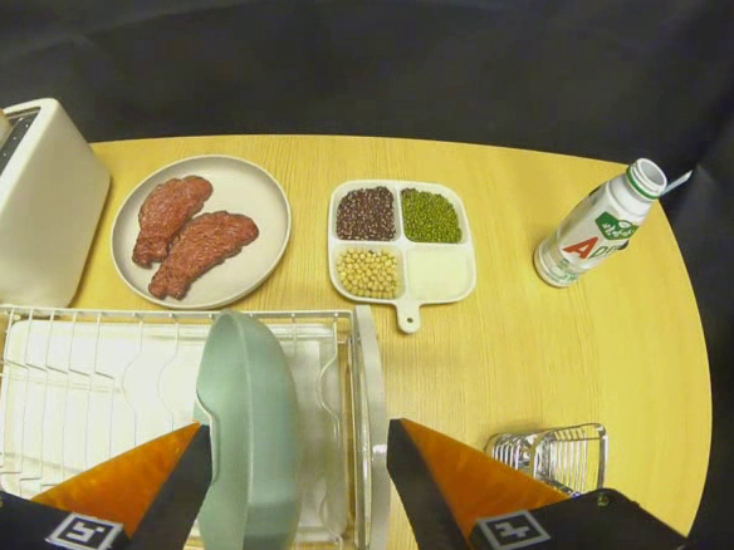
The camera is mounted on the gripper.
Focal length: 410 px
Operator: what is distance between the spot at pixel x=164, y=415 and the white toaster located at x=19, y=201
Tell me briefly.
Robot: Straight line: 10.3 inches.
Operator: please estimate depth for the white toaster located at x=19, y=201
Tell me briefly.
Robot: Roughly 10.3 inches from the viewpoint.
Operator: Looking at this photo, is the spot at pixel x=616, y=74 farther from the camera than the bottle located at x=600, y=226?
Robot: yes
